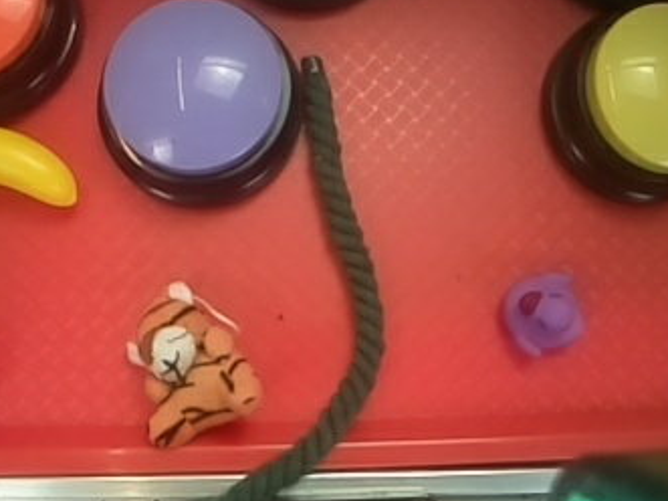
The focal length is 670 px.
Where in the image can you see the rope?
[360, 287]

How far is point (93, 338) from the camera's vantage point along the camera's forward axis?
0.917 ft

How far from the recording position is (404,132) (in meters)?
0.30

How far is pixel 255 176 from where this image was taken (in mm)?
283

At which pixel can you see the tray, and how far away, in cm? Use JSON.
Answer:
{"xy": [465, 174], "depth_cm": 30.3}

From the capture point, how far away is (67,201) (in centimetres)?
28.2

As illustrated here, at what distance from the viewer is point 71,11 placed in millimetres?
290

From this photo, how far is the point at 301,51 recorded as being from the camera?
0.30 meters

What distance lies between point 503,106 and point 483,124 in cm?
1.3

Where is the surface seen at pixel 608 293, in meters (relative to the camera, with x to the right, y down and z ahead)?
(0.123, 0.019, 0.301)

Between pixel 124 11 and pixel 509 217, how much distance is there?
0.640ft

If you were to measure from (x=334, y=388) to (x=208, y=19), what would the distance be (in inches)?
6.25

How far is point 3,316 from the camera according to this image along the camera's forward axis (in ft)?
0.91

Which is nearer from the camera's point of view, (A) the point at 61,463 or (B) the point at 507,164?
(A) the point at 61,463

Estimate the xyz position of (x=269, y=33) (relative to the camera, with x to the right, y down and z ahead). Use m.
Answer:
(-0.026, -0.088, 0.279)

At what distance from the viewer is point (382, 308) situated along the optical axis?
0.935ft

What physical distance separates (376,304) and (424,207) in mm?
50
